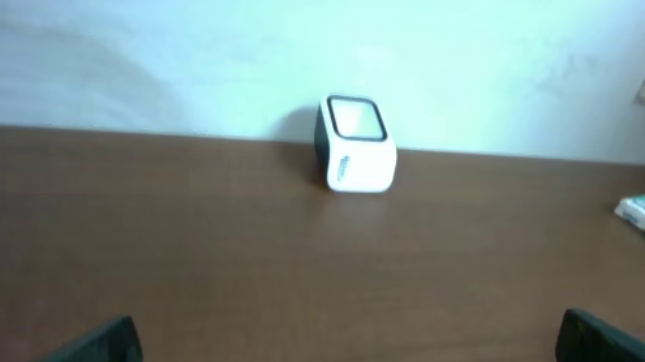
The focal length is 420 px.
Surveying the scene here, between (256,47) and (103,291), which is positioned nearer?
(103,291)

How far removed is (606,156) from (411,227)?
0.572 meters

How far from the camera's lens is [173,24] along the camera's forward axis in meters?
0.529

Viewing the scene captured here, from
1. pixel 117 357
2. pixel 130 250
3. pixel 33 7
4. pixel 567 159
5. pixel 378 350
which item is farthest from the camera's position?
pixel 567 159

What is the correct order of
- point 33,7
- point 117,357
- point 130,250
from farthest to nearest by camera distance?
point 33,7 > point 130,250 > point 117,357

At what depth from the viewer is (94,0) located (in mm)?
499

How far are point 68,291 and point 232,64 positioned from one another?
34.0 centimetres

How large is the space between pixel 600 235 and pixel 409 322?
36.8 centimetres

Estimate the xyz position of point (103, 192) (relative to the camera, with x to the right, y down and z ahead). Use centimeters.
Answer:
(-22.8, 1.2, 45.8)

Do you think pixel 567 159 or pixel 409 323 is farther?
pixel 567 159

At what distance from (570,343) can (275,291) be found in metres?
0.310

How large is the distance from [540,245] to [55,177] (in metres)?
0.562

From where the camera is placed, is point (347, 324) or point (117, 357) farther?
point (347, 324)

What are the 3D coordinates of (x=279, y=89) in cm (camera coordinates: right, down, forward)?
(-5.9, -12.8, 59.8)

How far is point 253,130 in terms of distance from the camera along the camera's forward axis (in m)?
0.621

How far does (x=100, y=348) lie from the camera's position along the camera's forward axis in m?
0.083

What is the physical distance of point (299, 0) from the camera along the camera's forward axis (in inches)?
21.46

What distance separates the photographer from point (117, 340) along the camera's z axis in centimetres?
8.9

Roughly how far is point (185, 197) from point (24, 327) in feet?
0.642

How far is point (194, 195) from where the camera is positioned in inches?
18.83

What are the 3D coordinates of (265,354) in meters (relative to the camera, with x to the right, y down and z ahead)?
(-0.042, 0.130, 0.317)

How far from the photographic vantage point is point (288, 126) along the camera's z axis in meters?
0.629

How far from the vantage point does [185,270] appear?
0.380m
